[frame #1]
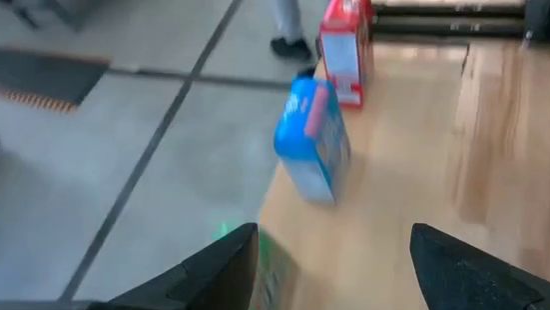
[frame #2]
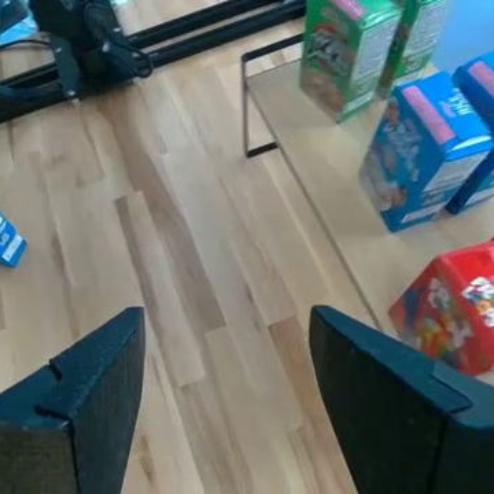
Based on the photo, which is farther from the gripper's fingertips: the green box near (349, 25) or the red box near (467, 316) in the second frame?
The green box.

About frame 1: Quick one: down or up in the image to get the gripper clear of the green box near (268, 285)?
Up.

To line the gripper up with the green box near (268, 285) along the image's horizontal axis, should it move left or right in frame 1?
Left.

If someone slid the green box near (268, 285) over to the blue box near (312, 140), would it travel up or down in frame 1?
Up.

